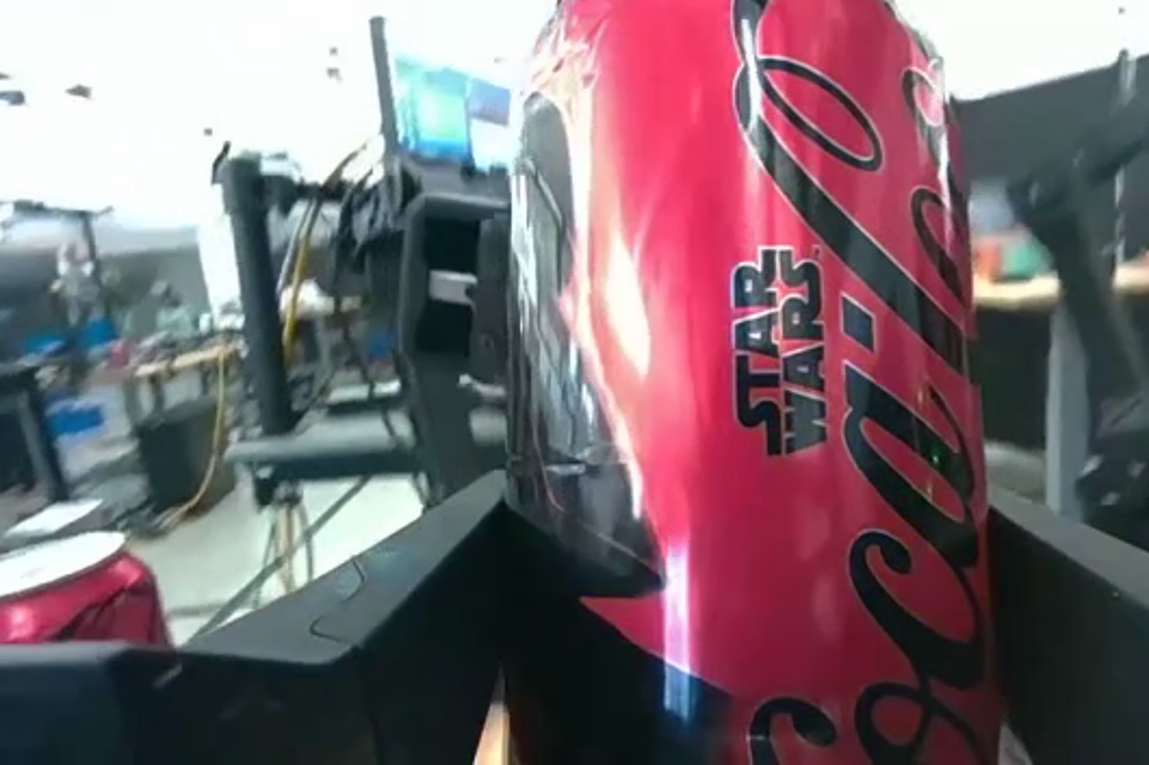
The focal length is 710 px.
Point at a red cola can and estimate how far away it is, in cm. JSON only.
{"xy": [746, 464], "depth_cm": 7.1}
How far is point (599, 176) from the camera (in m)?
0.079
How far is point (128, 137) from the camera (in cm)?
384.2
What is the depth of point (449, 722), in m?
0.077
